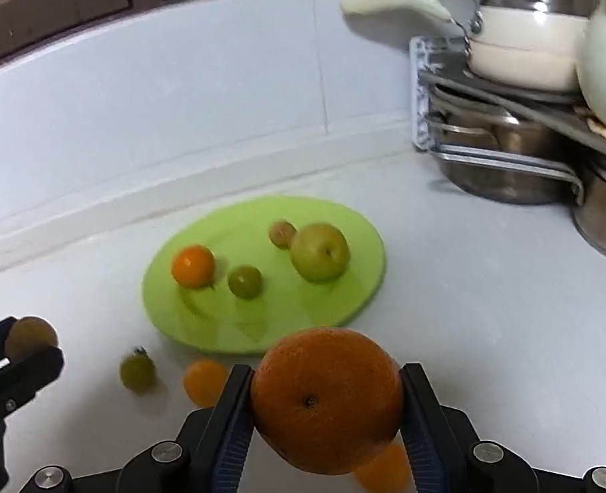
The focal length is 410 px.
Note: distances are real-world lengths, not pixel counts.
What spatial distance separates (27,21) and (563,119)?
2.027ft

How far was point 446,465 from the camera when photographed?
6.6cm

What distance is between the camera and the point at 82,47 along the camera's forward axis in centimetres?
37.9

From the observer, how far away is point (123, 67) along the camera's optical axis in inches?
16.09

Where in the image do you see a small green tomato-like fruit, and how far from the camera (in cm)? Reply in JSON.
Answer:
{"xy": [136, 371], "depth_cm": 26.7}

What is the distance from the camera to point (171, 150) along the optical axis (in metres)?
0.48

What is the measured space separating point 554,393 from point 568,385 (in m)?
0.01

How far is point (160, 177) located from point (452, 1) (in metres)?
0.45

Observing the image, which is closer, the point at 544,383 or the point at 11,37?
the point at 544,383

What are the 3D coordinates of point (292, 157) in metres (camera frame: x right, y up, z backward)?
(-0.014, 0.114, -0.521)

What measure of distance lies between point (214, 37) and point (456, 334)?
1.320ft

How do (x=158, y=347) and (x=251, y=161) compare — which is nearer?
(x=158, y=347)

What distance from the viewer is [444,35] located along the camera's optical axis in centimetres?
49.6

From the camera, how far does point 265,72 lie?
46.7 cm

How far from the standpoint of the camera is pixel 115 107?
430 millimetres

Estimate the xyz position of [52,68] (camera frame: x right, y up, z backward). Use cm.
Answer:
(-29.1, 20.6, -37.8)

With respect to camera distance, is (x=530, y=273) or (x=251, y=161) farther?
(x=251, y=161)

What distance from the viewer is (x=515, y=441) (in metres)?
0.20
